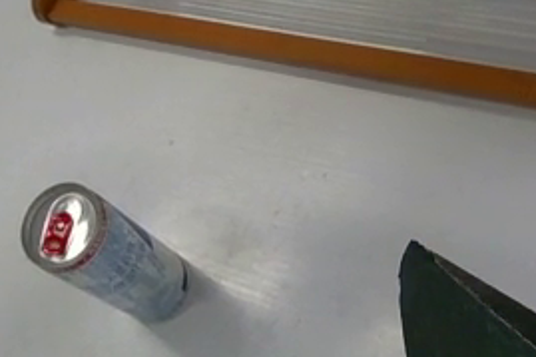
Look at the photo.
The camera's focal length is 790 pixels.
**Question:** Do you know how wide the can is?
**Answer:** 4.7 cm

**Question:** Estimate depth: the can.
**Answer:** 43.3 cm

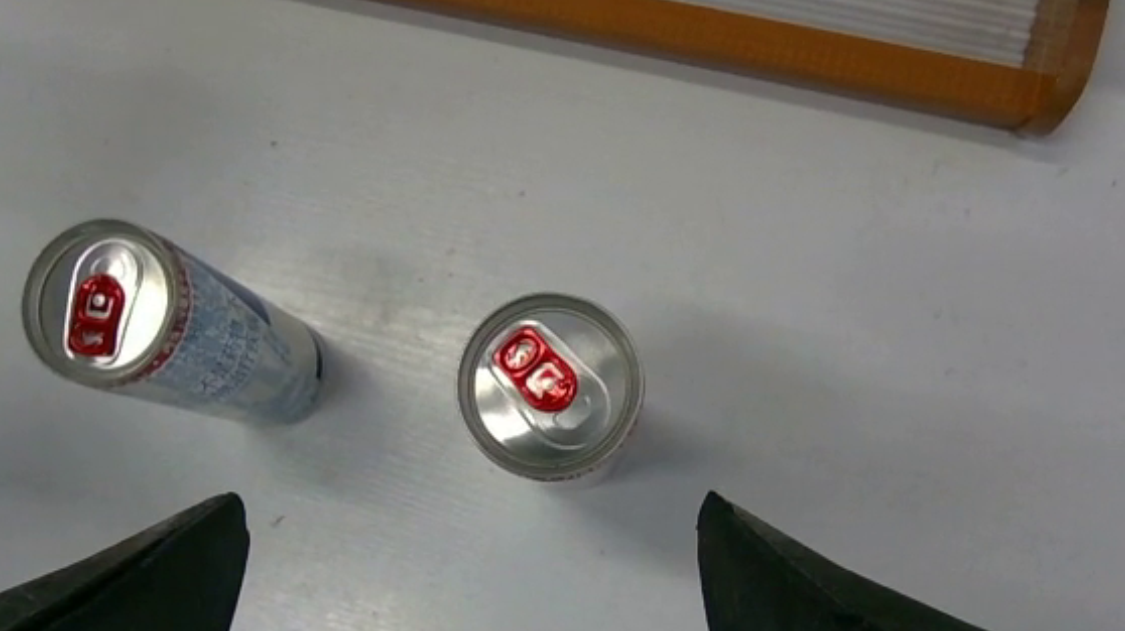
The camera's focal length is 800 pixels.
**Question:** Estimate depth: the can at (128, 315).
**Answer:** 23.6 cm

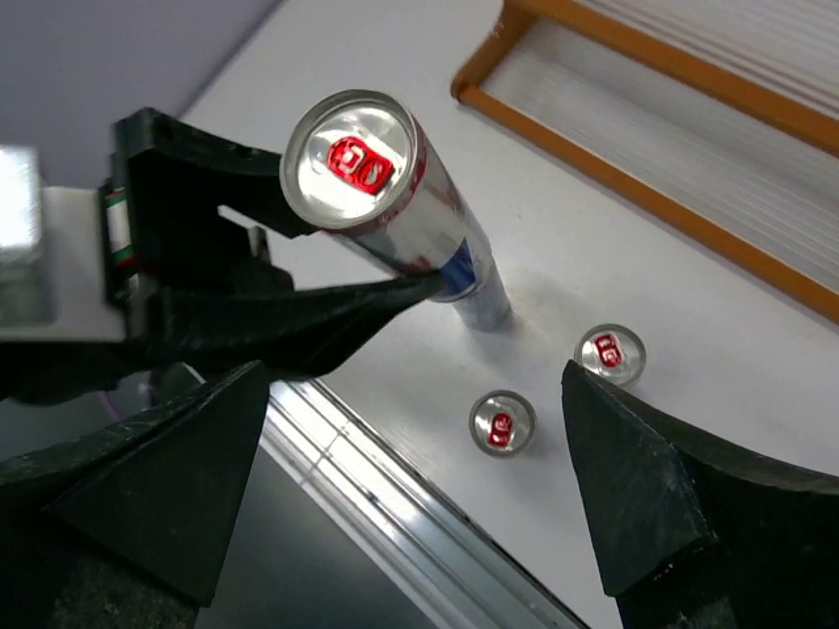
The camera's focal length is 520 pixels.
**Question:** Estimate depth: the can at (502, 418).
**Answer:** 39.1 cm

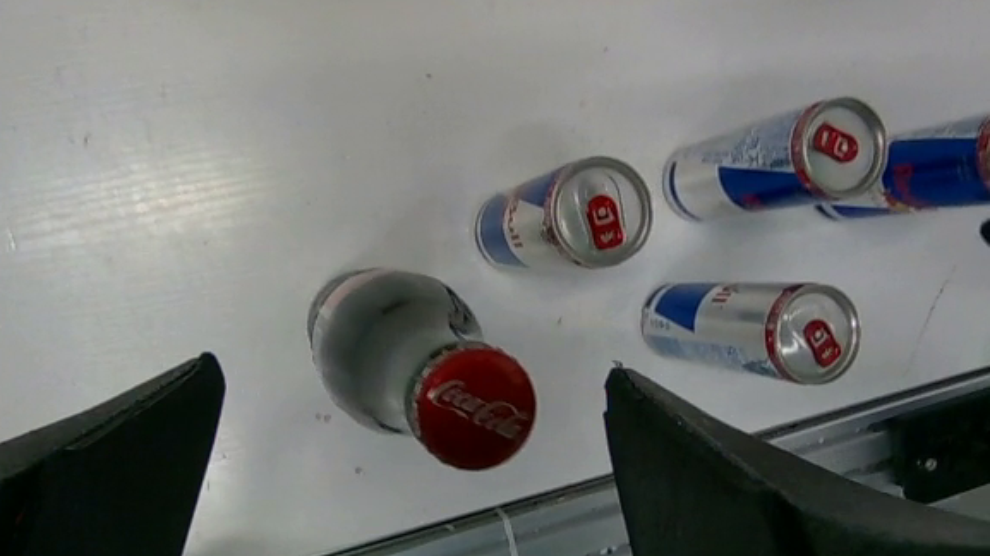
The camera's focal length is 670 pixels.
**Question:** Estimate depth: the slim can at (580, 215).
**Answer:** 30.7 cm

